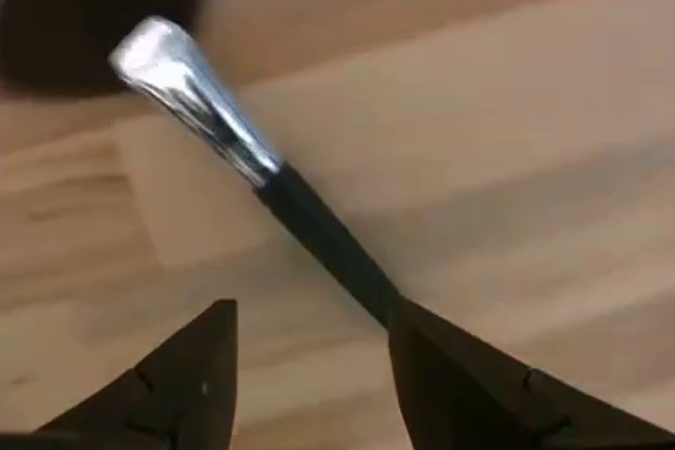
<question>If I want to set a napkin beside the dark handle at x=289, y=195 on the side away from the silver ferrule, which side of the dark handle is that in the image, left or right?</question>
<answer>right</answer>
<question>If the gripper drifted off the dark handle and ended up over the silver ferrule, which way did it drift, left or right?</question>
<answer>left</answer>
